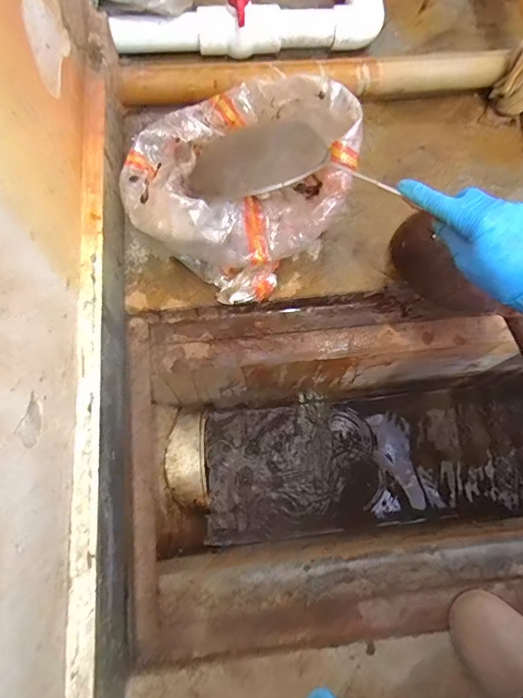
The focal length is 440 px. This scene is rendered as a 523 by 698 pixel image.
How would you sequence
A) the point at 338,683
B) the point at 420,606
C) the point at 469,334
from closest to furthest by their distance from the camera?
1. the point at 338,683
2. the point at 420,606
3. the point at 469,334

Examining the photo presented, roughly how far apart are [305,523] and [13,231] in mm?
716

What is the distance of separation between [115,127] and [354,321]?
16.94 inches

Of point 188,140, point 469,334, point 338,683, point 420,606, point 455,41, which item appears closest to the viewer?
point 338,683

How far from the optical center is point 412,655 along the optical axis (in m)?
0.478

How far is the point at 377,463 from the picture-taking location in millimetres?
894

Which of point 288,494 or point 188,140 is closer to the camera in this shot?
point 188,140

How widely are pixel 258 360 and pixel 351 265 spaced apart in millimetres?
188

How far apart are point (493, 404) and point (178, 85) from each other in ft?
2.883

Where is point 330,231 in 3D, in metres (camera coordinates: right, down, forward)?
(0.100, -0.171, 0.646)

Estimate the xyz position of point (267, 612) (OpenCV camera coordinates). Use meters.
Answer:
(0.007, 0.312, 0.525)

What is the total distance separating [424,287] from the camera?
22.81 inches

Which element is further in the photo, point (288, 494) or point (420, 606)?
point (288, 494)

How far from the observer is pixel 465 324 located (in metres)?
0.642

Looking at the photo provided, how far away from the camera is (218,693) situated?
1.539ft

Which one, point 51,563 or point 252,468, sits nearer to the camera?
point 51,563

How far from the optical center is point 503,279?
1.289 ft

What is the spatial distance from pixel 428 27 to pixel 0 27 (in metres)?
0.751

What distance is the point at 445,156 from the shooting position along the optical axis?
70.9 centimetres

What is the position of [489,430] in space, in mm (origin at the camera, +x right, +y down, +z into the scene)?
(516, 185, 1005)

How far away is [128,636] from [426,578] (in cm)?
35.6

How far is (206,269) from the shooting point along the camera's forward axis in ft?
1.958

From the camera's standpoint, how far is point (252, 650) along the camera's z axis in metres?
0.503
